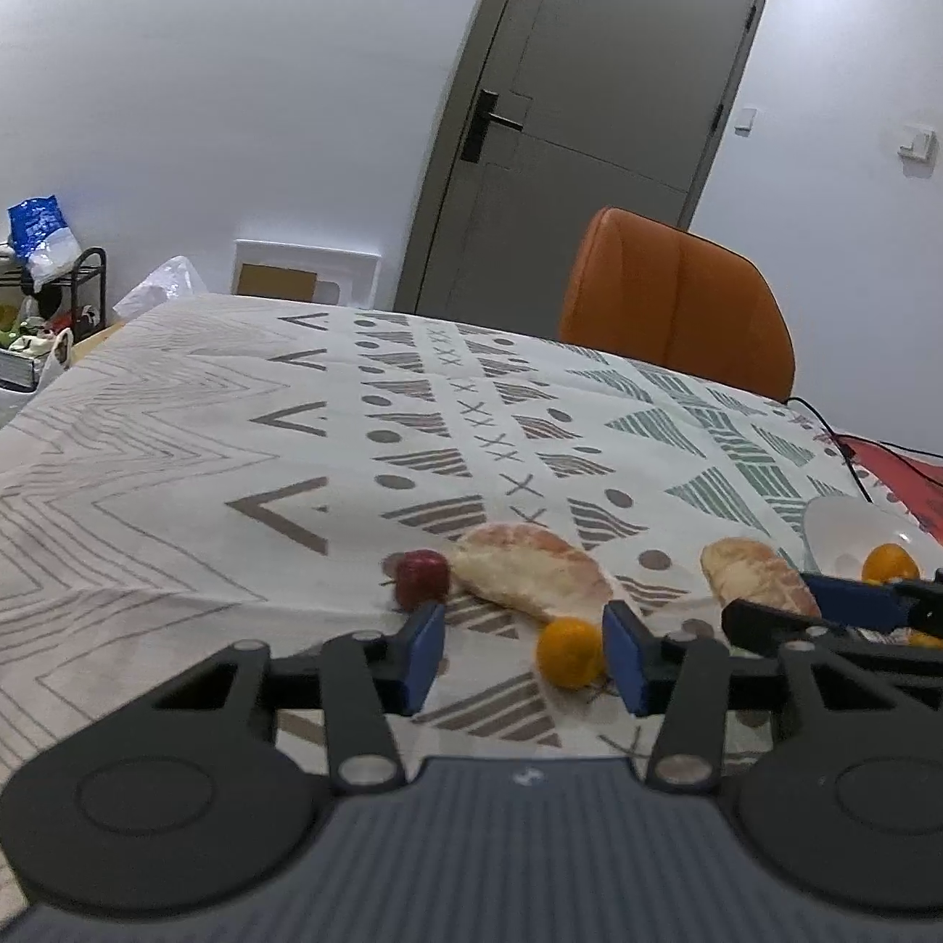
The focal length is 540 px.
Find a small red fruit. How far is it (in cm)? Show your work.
Pixel: (422, 577)
Edge pixels: (395, 581), (450, 581)
Apparent size = 450 - 395 = 55 px
True size ≈ 2.0 cm
Distance = focal length × true size / apparent size = 540 × 2.0 / 55 = 19.6 cm
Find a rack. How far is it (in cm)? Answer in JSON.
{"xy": [96, 281], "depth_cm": 120.0}
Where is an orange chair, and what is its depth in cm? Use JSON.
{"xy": [676, 304], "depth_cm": 82.1}
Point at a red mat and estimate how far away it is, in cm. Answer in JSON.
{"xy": [915, 478], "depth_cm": 60.6}
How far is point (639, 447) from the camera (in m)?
0.365
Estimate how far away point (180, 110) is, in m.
1.039
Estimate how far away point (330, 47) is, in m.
1.076
